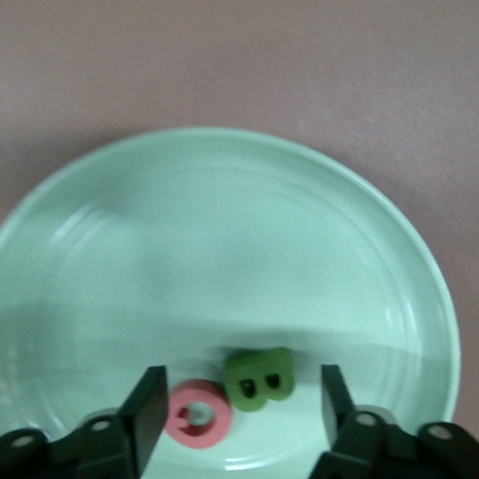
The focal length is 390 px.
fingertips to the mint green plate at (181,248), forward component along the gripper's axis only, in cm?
0.7 centimeters.

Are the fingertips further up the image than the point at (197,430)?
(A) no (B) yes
B

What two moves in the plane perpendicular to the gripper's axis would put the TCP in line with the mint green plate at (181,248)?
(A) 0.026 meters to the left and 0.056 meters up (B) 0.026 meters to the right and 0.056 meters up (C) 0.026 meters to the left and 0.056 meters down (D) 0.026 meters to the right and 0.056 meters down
A

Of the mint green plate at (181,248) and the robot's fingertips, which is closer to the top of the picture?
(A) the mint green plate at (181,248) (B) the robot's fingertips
A

